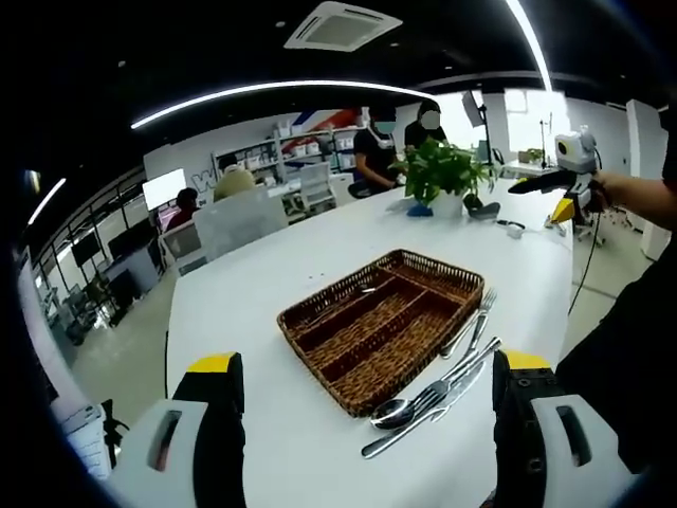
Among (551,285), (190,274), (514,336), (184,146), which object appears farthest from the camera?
(184,146)

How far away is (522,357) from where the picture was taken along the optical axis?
0.256 ft

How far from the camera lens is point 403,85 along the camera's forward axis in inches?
159.92

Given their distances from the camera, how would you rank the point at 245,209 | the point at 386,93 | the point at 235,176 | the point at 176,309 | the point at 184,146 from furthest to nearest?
the point at 386,93
the point at 184,146
the point at 235,176
the point at 245,209
the point at 176,309

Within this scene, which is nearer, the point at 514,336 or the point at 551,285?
the point at 514,336

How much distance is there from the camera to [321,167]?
2719 millimetres

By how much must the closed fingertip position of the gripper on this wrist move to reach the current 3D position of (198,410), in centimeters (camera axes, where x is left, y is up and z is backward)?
(5.8, -0.5, 7.1)

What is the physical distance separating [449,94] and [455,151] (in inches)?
209.76

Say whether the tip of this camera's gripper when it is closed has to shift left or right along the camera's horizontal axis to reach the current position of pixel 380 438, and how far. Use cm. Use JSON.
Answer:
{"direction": "right", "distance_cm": 2.9}

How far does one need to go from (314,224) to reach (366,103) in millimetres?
5898

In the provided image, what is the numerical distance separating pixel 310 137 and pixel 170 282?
4.42m

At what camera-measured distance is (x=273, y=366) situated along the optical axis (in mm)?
352

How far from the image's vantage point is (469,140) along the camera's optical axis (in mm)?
4240

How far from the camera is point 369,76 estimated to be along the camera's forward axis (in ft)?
11.87

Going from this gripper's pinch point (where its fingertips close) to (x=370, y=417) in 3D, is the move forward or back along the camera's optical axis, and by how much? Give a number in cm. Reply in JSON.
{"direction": "forward", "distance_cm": 10.7}

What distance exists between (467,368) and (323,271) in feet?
1.52

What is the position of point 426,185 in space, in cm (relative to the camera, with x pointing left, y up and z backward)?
(-25.2, 28.2, -78.1)

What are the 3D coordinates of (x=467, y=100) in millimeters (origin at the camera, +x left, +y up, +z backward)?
(-995, 1493, -1497)

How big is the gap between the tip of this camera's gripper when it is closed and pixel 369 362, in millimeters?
240

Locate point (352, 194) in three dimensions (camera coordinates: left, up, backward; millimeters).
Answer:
(63, 612, -1991)

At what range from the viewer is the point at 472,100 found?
136.3 centimetres

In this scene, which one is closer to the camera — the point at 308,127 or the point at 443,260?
the point at 443,260

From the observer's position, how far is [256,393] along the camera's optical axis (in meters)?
0.30

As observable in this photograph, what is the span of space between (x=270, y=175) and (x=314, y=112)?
1.98 meters

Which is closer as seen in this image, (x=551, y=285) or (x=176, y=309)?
(x=551, y=285)

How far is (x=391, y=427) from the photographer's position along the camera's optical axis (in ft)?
0.73

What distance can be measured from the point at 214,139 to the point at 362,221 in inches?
202.22
